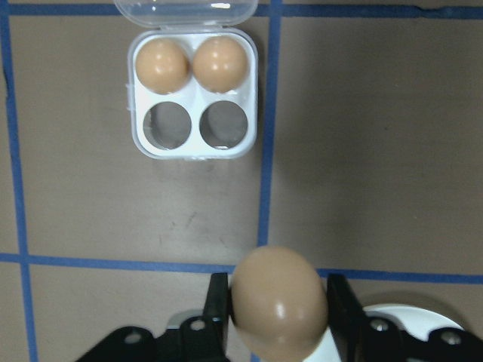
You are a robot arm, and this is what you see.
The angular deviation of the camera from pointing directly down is 12 degrees.
